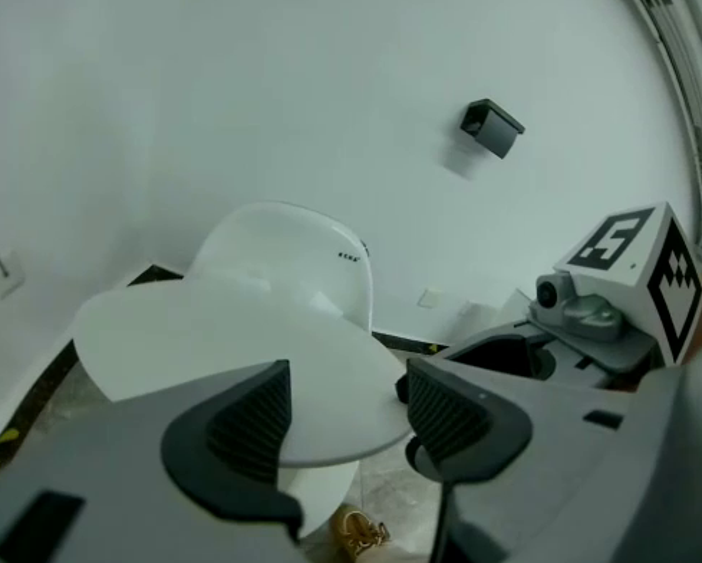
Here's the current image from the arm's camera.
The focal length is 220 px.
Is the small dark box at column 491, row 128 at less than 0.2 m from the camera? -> no
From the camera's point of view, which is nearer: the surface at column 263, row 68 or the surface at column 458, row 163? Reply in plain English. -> Of the surface at column 263, row 68 and the surface at column 458, row 163, the camera is closer to the surface at column 263, row 68.
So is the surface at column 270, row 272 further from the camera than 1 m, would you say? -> no
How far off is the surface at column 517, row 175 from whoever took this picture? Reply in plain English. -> The surface at column 517, row 175 has a depth from the camera of 0.648 m.
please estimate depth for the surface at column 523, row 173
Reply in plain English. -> Looking through the camera, the surface at column 523, row 173 is about 0.641 m away.
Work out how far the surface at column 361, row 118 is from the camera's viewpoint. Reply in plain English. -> The surface at column 361, row 118 appears at a camera distance of 0.559 m.
